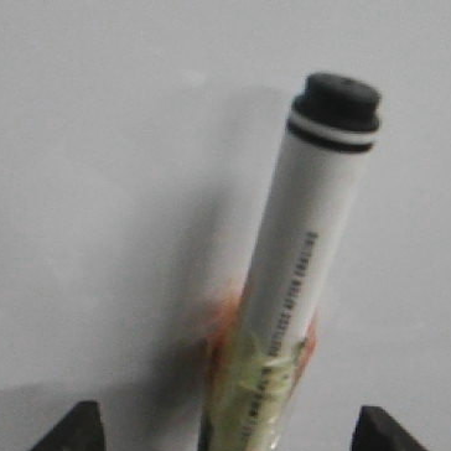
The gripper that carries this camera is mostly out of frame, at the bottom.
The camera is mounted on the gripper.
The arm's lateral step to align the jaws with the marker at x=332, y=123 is 0.017 metres to the right.
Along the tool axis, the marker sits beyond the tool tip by 0.008 metres.
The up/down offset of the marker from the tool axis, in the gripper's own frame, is 0.059 metres up.
